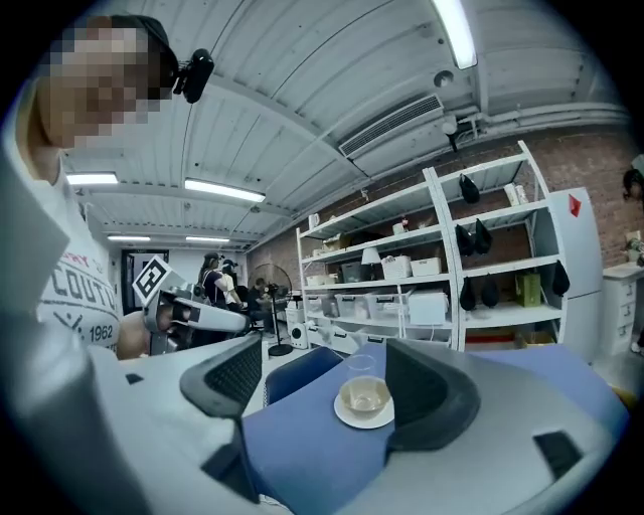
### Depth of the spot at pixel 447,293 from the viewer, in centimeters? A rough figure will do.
142

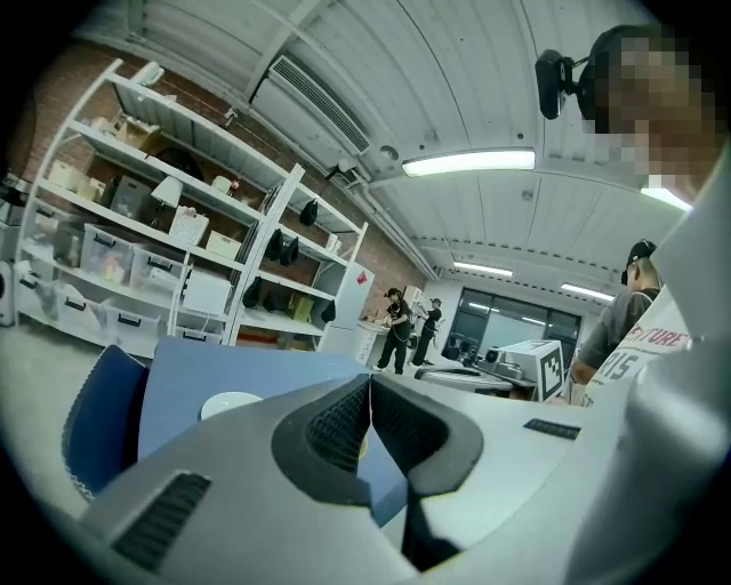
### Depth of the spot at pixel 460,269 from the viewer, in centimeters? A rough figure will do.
440

